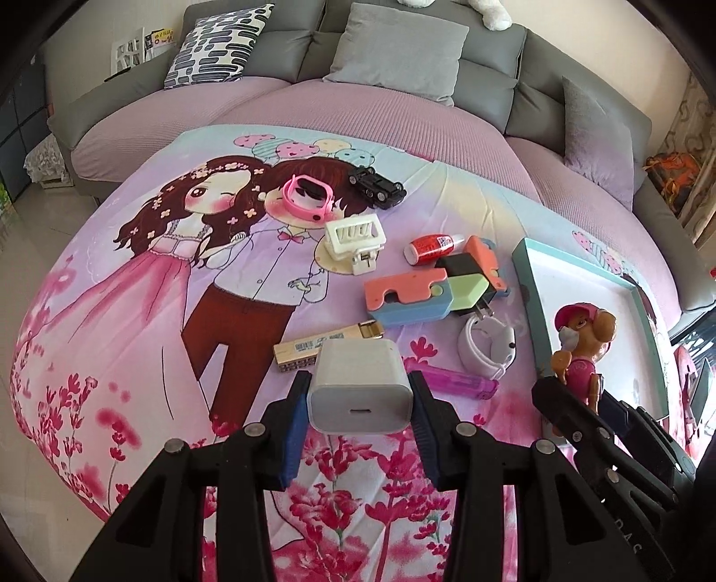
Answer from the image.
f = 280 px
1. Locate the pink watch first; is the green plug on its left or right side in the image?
right
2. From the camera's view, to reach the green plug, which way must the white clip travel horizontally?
right
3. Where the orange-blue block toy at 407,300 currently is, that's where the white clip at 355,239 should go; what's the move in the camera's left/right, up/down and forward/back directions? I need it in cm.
right by 4.0; down by 5.5; back by 2.9
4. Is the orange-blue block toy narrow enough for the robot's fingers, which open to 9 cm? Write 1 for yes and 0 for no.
1
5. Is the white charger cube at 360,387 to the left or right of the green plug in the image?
left
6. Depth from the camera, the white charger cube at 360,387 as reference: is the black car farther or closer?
farther
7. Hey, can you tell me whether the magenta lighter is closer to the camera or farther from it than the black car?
closer
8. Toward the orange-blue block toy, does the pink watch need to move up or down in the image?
down
